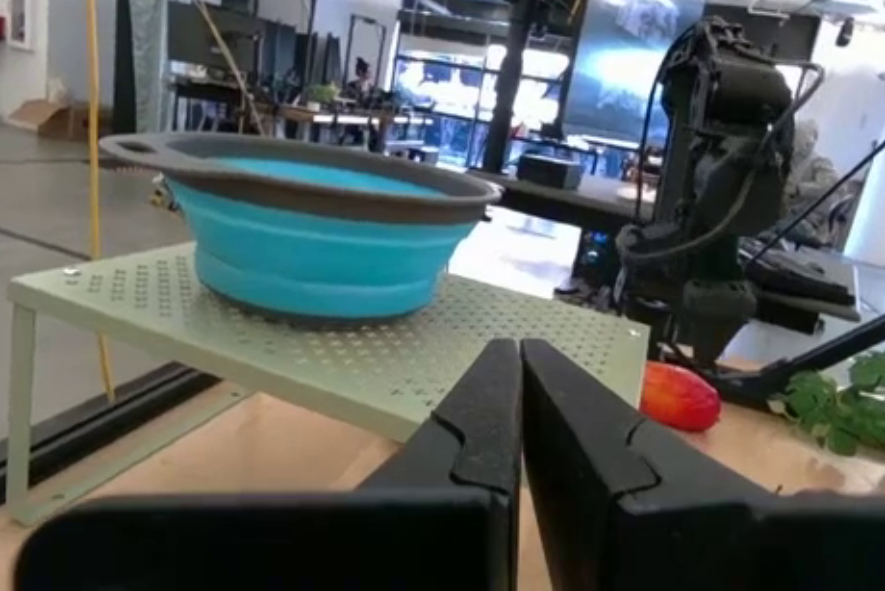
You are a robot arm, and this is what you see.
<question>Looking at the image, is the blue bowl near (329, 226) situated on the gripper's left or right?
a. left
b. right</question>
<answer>a. left</answer>
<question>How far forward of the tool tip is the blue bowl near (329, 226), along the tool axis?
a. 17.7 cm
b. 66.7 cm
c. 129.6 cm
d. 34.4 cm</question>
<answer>a. 17.7 cm</answer>
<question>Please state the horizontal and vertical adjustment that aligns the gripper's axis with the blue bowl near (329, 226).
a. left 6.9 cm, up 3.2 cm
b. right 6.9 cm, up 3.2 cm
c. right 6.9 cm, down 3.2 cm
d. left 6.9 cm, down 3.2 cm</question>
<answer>d. left 6.9 cm, down 3.2 cm</answer>
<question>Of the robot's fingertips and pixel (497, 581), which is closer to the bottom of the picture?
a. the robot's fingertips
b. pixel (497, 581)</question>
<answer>b. pixel (497, 581)</answer>
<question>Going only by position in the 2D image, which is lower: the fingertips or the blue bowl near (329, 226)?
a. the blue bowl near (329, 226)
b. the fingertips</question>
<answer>b. the fingertips</answer>
